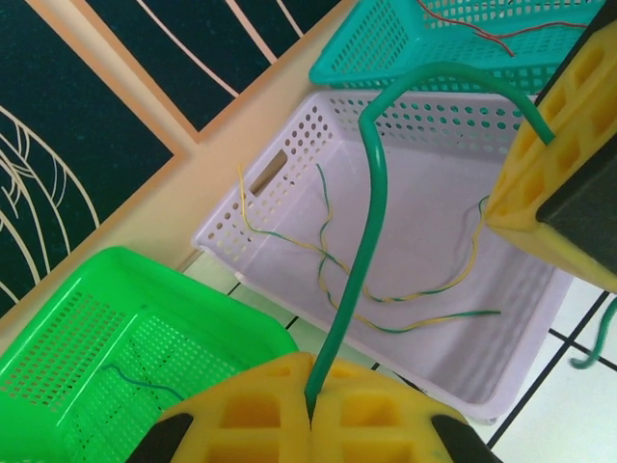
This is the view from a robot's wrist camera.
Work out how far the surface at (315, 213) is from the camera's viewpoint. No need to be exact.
0.47 m.

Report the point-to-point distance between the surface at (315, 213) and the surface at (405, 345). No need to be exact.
0.20 m.

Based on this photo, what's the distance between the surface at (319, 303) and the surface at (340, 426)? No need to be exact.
0.33 m.

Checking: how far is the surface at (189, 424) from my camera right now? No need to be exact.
0.06 m.

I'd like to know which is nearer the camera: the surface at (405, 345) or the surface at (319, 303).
The surface at (405, 345).

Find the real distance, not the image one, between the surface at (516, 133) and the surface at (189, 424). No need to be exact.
0.38 m.

